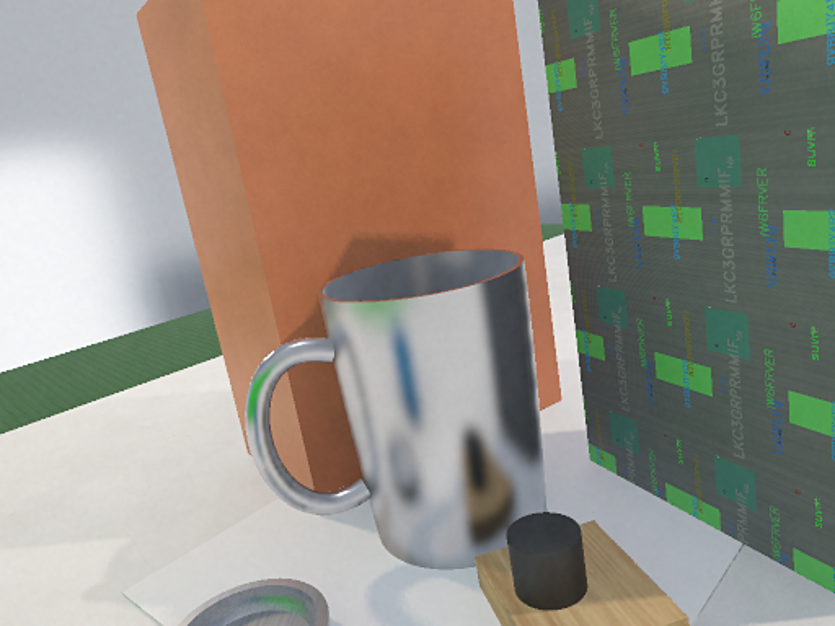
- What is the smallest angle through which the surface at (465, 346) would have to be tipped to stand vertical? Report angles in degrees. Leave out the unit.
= 1
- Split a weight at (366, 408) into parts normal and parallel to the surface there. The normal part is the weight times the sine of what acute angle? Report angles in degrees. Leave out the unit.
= 2
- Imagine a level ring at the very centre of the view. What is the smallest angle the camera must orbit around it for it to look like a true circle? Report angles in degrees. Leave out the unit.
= 75
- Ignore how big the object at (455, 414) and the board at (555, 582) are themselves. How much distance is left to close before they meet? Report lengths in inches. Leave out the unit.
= 0.4
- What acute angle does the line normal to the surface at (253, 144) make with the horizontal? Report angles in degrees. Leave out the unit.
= 0
